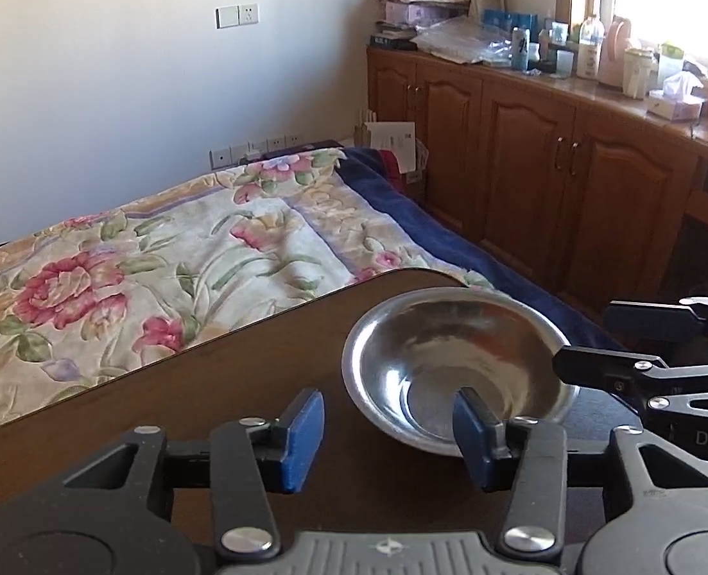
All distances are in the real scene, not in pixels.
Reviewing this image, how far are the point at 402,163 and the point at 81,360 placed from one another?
4.905 feet

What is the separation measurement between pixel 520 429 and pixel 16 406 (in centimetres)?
78.7

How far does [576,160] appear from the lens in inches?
46.89

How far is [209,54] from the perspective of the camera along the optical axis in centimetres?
167.3

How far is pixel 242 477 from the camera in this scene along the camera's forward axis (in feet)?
0.257

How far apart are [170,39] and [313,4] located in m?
0.606

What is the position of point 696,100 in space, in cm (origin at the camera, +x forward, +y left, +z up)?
(96.1, -89.9, 50.6)

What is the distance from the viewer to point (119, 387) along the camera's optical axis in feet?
0.965

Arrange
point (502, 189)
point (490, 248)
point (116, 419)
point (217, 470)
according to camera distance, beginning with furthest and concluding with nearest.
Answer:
point (490, 248) → point (502, 189) → point (116, 419) → point (217, 470)

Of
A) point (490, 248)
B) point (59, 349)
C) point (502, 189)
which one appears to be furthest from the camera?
point (490, 248)

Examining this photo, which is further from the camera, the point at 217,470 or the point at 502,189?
the point at 502,189

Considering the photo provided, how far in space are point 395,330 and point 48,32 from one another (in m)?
1.824

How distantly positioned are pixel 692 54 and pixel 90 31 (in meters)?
2.098

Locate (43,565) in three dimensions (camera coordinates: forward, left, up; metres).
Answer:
(0.049, 0.045, -0.039)

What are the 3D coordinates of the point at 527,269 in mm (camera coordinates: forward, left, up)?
(1516, -572, 59)

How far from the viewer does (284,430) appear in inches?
4.06

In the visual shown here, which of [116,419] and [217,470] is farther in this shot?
[116,419]

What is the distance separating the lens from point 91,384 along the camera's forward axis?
0.656 meters

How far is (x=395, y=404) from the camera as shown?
0.262 metres

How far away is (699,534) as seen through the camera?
0.050 metres

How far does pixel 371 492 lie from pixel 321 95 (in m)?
1.995

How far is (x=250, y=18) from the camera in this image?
1668mm

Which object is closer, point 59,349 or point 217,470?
point 217,470
